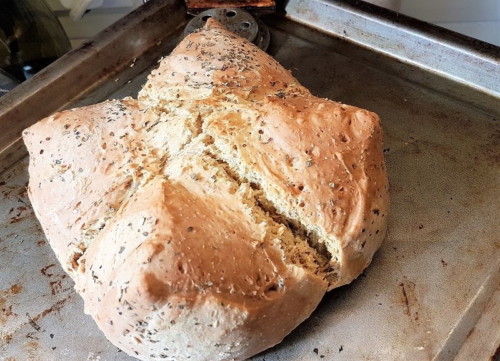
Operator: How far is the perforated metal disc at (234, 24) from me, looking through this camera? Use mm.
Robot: ~599mm
